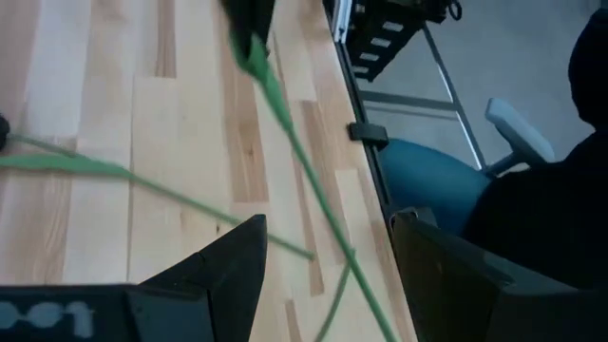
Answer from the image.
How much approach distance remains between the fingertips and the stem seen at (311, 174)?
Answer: Around 0.245 metres forward.
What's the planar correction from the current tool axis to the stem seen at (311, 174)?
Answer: Go 0.005 metres to the left and 0.069 metres down.
